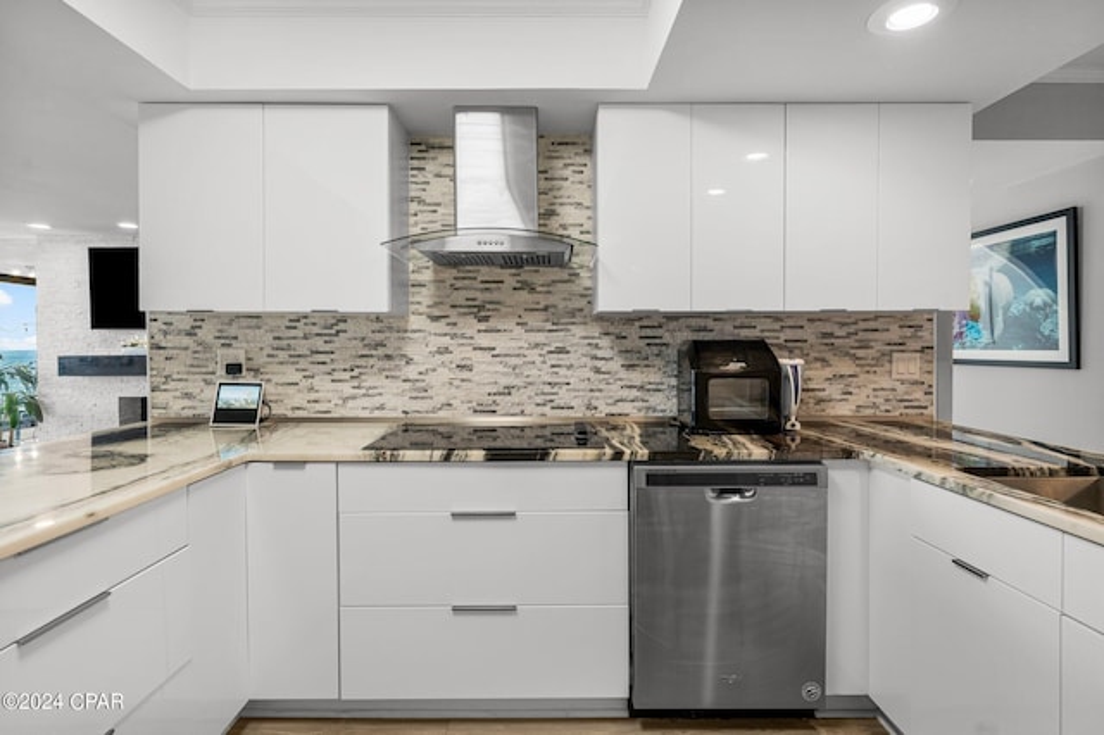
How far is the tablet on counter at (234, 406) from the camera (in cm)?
245.9
